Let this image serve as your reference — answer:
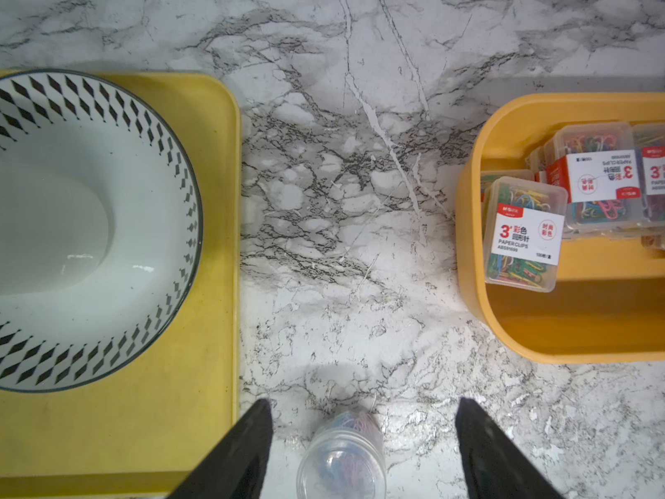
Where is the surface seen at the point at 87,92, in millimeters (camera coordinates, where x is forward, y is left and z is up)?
(215, 169, 102)

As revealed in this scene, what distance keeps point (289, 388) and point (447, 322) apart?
0.14 m

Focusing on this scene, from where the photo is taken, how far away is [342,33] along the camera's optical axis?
24.1 cm

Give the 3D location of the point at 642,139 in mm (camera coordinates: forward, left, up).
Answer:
(173, -215, 72)

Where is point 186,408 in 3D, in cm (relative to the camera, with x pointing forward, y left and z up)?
(23.1, 11.3, -11.7)

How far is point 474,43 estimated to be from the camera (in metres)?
0.23

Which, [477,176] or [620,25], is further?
[620,25]

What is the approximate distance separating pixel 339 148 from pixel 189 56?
14.4cm

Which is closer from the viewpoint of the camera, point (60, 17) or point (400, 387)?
point (400, 387)

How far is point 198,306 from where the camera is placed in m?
0.23

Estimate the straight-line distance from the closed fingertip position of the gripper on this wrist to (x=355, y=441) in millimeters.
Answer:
107

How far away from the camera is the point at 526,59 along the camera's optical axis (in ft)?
0.76

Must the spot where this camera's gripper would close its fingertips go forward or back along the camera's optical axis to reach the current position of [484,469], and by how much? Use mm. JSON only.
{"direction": "back", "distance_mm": 32}

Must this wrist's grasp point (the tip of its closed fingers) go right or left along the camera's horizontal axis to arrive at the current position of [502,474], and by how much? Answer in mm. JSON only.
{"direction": "right", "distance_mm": 27}

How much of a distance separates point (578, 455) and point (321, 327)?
0.24m

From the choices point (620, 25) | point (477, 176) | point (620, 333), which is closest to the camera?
point (477, 176)

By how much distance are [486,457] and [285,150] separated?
0.23 m

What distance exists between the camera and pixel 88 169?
0.772 feet

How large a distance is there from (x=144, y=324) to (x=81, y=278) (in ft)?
0.19

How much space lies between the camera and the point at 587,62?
0.23 m

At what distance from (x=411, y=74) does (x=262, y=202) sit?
163 millimetres

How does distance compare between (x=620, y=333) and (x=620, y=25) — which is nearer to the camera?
(x=620, y=333)

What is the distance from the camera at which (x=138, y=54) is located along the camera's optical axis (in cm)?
25.0

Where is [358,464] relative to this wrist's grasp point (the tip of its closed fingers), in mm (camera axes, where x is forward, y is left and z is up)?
(81, -7, -76)

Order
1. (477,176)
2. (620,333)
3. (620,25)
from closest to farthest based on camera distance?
1. (477,176)
2. (620,333)
3. (620,25)

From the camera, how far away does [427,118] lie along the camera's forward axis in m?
0.23

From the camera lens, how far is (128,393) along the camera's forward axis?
23.4 cm
